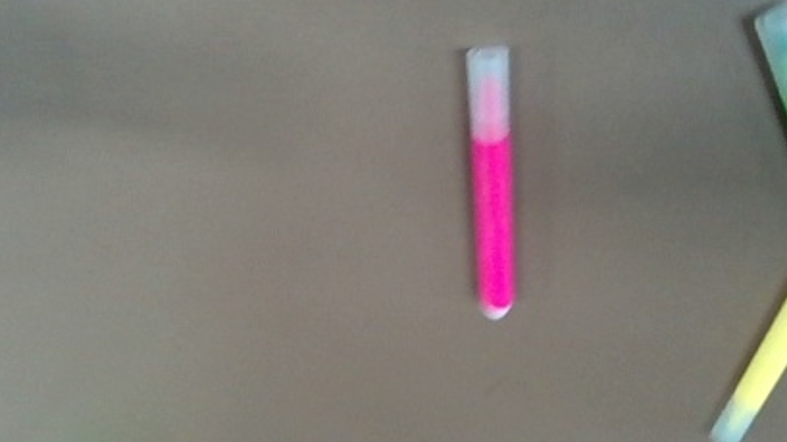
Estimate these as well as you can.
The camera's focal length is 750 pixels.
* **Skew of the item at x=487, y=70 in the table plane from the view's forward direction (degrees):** 6°
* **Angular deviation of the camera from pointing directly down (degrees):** 35°
